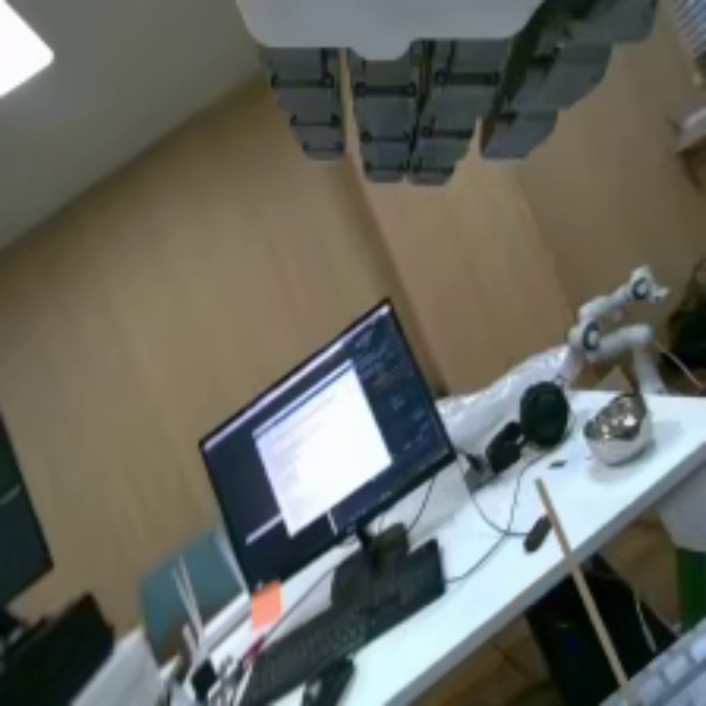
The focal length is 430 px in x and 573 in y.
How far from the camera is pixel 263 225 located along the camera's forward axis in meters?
2.77

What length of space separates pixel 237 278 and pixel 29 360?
1.35m

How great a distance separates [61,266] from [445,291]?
2423 mm

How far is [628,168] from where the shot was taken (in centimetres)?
289.9

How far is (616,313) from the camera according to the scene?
8.529ft

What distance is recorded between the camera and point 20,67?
1.88 metres

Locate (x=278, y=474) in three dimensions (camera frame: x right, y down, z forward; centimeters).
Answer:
(-18.9, 22.2, 103.6)

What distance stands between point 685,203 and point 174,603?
377.1 cm

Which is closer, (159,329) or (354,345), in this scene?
(354,345)

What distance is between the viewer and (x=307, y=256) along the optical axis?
2.78 m

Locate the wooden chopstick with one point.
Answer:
(581, 584)

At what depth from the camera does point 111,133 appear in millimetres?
2539

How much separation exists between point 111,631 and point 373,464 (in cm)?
80.4

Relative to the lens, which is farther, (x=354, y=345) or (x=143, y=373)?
(x=143, y=373)

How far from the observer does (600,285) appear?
2.86 metres

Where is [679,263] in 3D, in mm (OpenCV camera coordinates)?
(2160, -447, 2876)

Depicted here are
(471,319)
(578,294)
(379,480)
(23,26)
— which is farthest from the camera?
(578,294)

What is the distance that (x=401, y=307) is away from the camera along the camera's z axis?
2.74 metres
